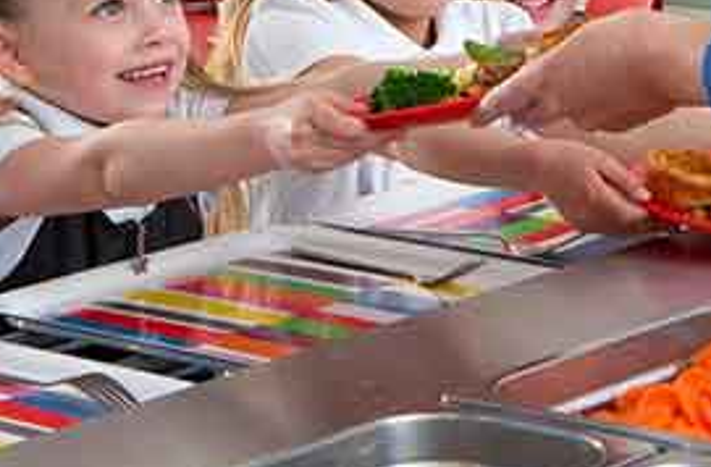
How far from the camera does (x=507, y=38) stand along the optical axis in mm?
2560

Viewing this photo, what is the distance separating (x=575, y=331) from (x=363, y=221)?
50cm

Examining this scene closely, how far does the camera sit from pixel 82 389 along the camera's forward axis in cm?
185

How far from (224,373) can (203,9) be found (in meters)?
2.98

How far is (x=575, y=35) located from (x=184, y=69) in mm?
760

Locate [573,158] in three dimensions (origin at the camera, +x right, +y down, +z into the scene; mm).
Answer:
(199, -68, 2455)

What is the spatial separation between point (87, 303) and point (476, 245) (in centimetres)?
40

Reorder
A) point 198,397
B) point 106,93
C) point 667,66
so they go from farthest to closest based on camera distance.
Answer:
1. point 106,93
2. point 667,66
3. point 198,397

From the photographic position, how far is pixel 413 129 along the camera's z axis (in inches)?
87.5

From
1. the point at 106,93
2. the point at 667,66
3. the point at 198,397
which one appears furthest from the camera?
the point at 106,93

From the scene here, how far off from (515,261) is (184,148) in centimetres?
36

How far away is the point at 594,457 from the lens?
1.71 metres

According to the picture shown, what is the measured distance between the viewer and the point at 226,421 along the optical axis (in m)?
1.75

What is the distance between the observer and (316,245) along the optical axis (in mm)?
2375

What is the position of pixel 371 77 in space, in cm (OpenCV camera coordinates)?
(2, -16, 279)

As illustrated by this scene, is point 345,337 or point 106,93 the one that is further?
point 106,93

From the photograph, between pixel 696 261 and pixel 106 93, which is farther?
pixel 106 93

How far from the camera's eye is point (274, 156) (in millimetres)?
2405

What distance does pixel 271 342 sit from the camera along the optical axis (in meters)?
2.03

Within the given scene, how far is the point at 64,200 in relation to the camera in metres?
2.60

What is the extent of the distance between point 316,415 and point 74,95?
1.07 m

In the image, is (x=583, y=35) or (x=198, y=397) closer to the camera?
(x=198, y=397)

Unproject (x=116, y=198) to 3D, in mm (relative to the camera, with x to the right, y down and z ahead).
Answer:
(-228, -34, 2556)
